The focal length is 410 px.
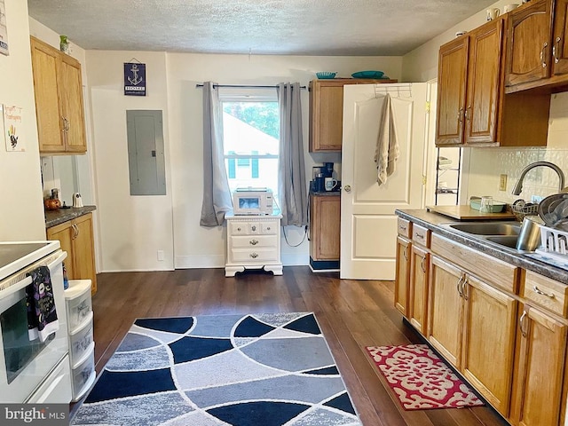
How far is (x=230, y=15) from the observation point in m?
3.30

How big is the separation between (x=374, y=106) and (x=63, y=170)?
323cm

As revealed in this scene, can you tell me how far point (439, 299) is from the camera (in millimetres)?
2564

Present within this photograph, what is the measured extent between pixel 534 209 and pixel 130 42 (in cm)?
387

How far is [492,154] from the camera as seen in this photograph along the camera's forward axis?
3064 millimetres

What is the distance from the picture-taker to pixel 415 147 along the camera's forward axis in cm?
411

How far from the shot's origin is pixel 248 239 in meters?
4.54

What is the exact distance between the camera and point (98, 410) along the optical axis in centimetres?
217

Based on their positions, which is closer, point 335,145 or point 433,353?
point 433,353

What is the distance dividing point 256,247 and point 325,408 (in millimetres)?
2530

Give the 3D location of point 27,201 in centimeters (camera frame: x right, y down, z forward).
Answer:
(-147, -6, 234)

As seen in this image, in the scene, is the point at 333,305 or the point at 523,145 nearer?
the point at 523,145

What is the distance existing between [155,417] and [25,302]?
0.96m

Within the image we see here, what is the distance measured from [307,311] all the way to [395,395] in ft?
4.35

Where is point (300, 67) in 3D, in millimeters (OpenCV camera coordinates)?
(190, -1682, 4742)

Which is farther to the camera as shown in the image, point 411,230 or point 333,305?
point 333,305

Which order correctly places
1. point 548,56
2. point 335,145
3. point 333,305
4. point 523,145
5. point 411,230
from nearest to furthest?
point 548,56 → point 523,145 → point 411,230 → point 333,305 → point 335,145

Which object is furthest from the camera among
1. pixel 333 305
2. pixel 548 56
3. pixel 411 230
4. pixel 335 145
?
pixel 335 145

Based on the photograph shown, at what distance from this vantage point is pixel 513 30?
2.34m

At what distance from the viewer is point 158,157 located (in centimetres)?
466

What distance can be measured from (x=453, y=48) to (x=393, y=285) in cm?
232

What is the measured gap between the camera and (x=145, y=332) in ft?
10.3

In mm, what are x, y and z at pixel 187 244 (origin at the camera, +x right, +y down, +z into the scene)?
(-1149, 376, 4883)
